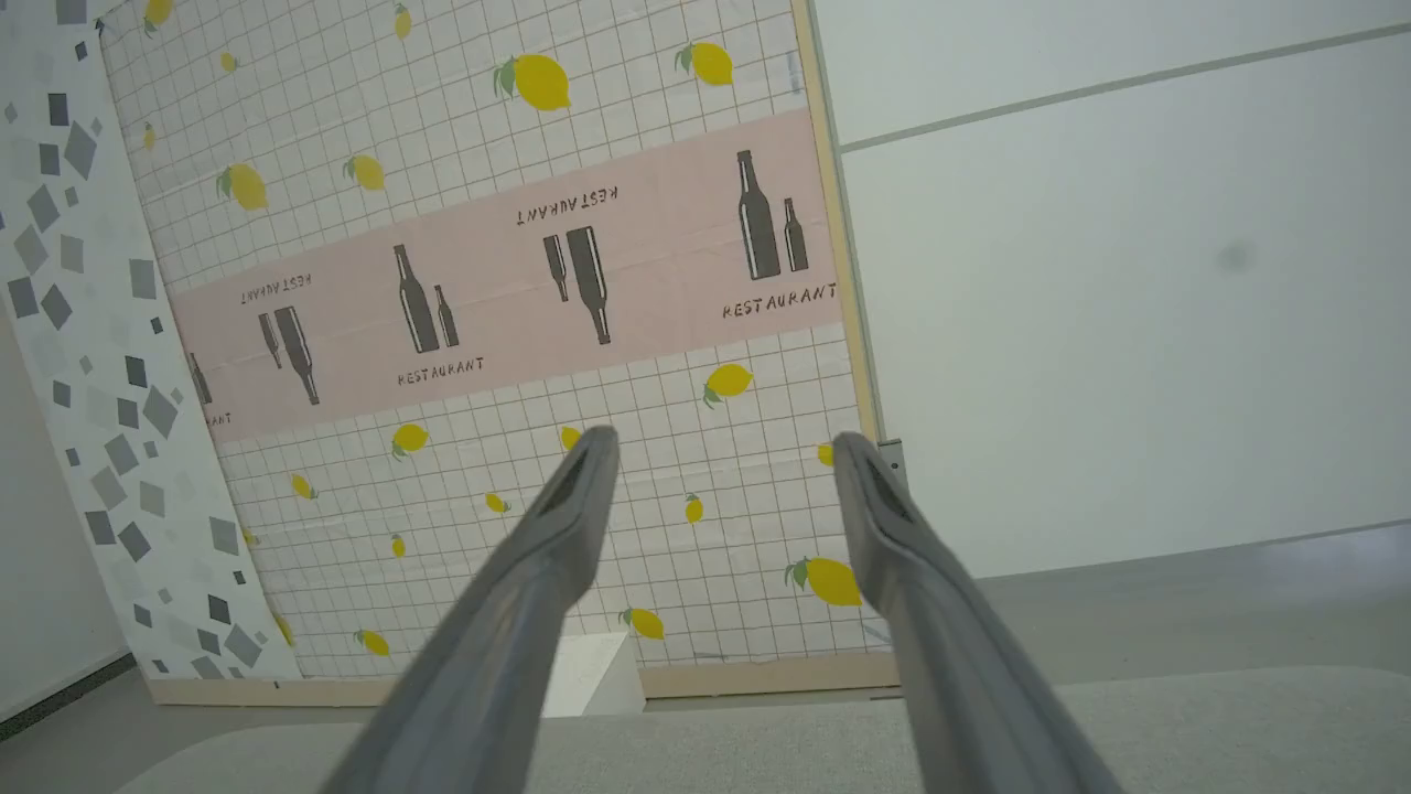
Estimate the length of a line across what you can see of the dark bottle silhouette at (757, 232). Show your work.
Real size ≈ 18.6 cm
Edge pixels: (743, 152), (766, 277)
Size in pixels = √((766 − 743)² + (277 − 152)²) = 127 px
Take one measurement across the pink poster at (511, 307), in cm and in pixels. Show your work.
Real size ≈ 30.5 cm
Edge pixels: (488, 197), (527, 379)
Size in pixels = √((527 − 488)² + (379 − 197)²) = 186 px
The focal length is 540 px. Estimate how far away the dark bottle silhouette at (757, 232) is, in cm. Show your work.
Depth = focal length × real size / size in pixels = 540 × 18.6 / 127 = 79.1 cm
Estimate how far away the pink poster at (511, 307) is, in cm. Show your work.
Depth = focal length × real size / size in pixels = 540 × 30.5 / 186 = 88.5 cm
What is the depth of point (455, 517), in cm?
100.6
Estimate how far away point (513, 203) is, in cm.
87.6
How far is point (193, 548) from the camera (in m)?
1.163
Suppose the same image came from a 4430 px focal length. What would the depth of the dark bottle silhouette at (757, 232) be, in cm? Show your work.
Depth = focal length × real size / size in pixels = 4430 × 18.6 / 127 = 648.8 cm
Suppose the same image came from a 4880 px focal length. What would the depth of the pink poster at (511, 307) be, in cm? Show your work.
Depth = focal length × real size / size in pixels = 4880 × 30.5 / 186 = 800.2 cm
